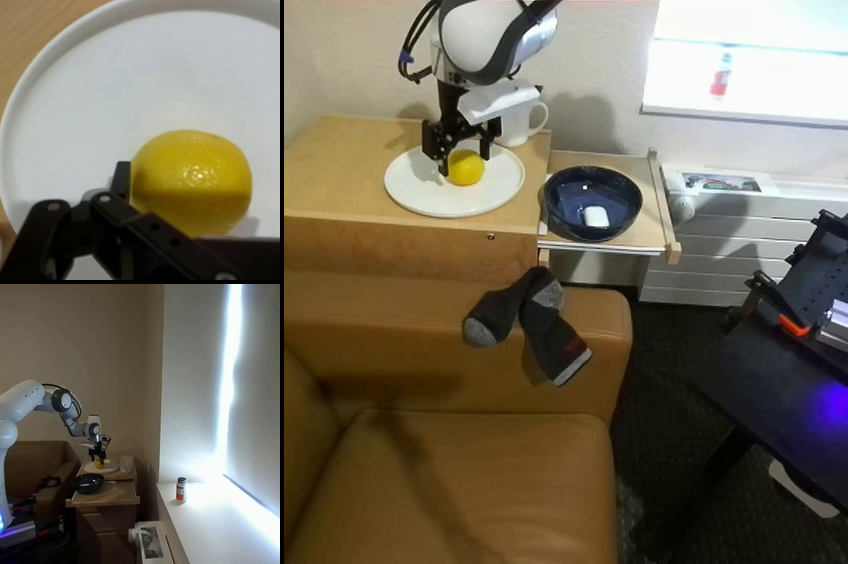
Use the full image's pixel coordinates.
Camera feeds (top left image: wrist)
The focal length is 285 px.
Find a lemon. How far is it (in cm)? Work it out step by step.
Position in the image: (190, 175)
Endpoints: (138, 151), (247, 208)
Size in pixels = √((247 − 138)² + (208 − 151)²) = 123 px
True size ≈ 7.2 cm
Depth = focal length × true size / size in pixels = 285 × 7.2 / 123 = 16.7 cm
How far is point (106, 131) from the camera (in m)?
0.20
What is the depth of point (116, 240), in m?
0.10
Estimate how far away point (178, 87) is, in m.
0.18
